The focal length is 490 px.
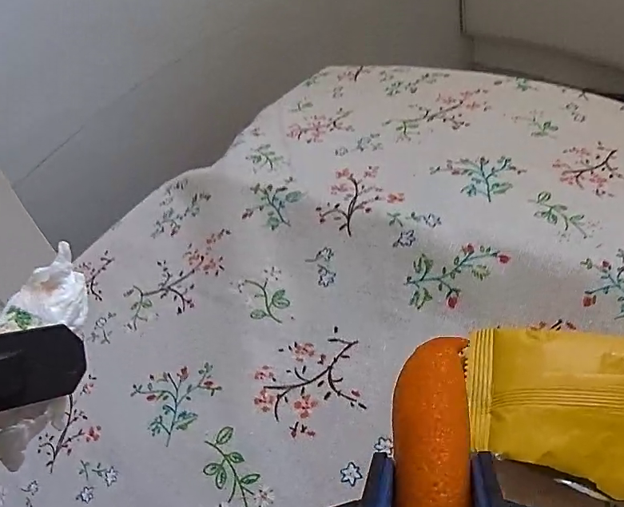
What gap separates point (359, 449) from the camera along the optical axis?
0.195m

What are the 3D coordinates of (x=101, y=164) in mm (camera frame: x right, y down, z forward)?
(-227, -102, 489)

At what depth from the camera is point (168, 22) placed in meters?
0.485

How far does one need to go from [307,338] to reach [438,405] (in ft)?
0.437

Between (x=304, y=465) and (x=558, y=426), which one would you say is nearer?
(x=558, y=426)

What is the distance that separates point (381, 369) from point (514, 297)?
0.072 meters

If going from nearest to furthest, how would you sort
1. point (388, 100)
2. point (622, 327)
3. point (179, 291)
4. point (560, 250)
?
point (622, 327), point (560, 250), point (179, 291), point (388, 100)

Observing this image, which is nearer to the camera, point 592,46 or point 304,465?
point 304,465

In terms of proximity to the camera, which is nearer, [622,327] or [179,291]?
[622,327]

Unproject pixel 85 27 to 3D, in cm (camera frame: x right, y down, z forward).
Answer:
(-23.6, -23.0, 41.7)

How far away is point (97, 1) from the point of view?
415 millimetres

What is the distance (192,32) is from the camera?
20.16 inches

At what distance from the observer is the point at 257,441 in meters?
0.209

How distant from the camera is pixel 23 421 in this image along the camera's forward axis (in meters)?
0.108

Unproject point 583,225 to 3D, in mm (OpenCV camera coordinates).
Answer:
(143, -20, 236)

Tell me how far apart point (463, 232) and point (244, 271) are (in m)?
0.121

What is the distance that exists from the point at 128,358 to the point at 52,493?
0.090 metres

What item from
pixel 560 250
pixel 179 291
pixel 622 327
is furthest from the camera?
pixel 179 291

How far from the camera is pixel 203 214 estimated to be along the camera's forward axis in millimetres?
331

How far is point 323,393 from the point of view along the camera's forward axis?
22.0 cm

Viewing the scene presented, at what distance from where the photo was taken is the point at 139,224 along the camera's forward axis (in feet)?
1.171

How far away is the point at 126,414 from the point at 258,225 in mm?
132

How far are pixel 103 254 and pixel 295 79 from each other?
411mm
